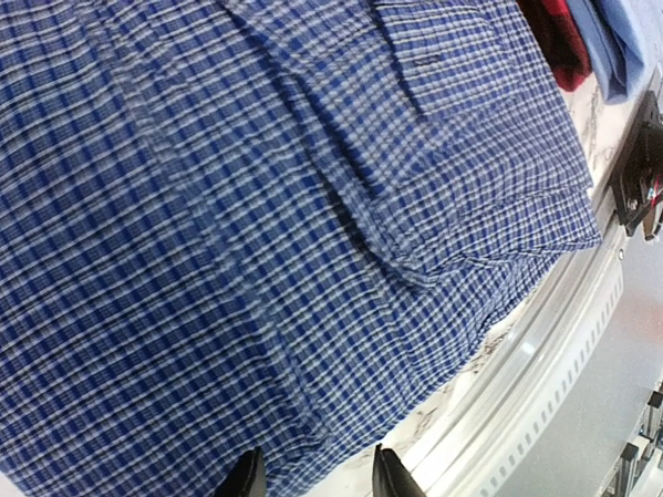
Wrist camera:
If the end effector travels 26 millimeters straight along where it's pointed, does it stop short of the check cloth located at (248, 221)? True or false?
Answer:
true
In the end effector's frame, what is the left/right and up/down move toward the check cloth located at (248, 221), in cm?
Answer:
2 left, 5 up
